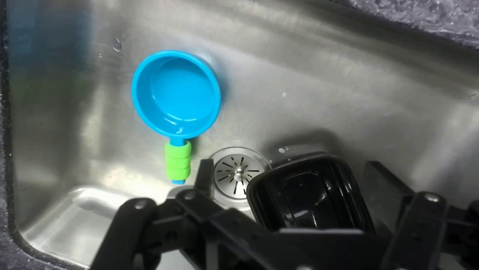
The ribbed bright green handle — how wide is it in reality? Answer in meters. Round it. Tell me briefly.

Just about 0.04 meters.

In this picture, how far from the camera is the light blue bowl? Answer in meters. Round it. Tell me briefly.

Maybe 0.39 meters.

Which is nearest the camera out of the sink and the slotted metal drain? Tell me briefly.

Looks like the sink.

